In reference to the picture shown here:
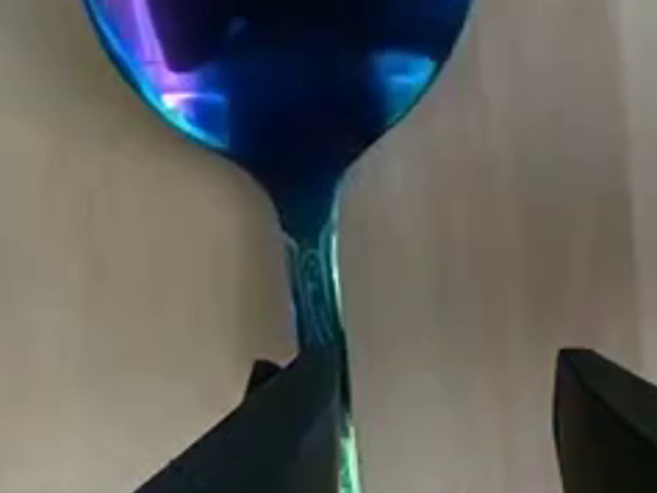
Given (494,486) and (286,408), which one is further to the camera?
(494,486)

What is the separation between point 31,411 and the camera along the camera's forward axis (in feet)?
0.347

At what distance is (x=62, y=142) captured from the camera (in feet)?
0.323

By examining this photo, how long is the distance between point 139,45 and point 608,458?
0.202 ft

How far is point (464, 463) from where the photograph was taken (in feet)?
0.369

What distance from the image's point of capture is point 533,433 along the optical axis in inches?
4.42

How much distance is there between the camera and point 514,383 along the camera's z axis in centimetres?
11.0

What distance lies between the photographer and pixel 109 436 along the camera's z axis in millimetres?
107

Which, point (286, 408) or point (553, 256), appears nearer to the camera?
point (286, 408)

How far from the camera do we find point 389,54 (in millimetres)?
93

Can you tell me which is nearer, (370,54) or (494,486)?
(370,54)

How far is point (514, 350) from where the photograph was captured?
109 millimetres

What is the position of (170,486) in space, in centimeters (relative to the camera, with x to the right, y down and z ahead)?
(-1.2, 1.8, 7.0)

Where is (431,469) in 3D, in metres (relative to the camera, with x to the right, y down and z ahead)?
(0.013, 0.028, 0.112)

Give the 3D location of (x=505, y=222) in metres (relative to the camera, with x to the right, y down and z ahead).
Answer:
(0.021, -0.003, 0.105)

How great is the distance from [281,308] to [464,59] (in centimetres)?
3.5

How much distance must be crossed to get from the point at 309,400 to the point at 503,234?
0.033m

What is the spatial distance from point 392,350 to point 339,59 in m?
0.036

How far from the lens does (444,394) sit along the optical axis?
0.110 m

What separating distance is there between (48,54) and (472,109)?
46mm
